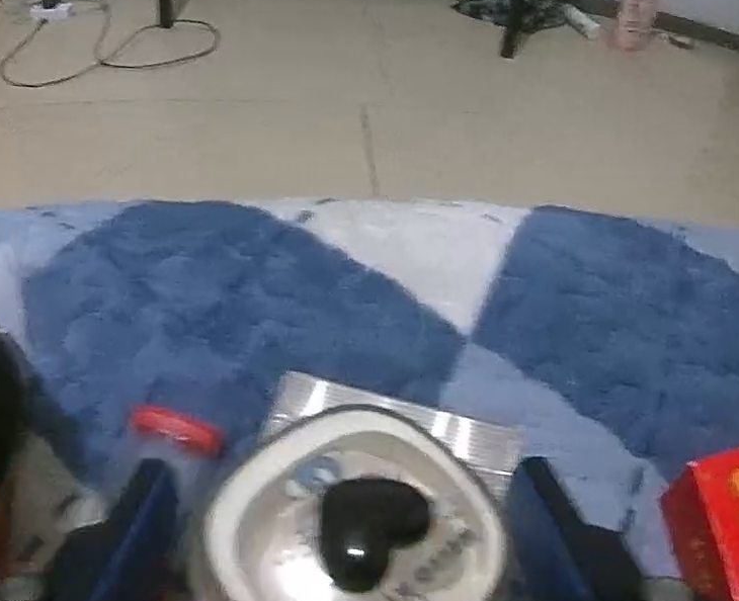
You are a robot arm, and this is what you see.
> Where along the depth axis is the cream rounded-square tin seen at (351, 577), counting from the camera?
approximately 7.7 cm
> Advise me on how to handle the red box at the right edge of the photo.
Grip it gently by its opposite sides so that it doesn't get crushed.
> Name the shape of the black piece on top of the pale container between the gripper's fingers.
It is heart-shaped.
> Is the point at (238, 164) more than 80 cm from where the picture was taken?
yes
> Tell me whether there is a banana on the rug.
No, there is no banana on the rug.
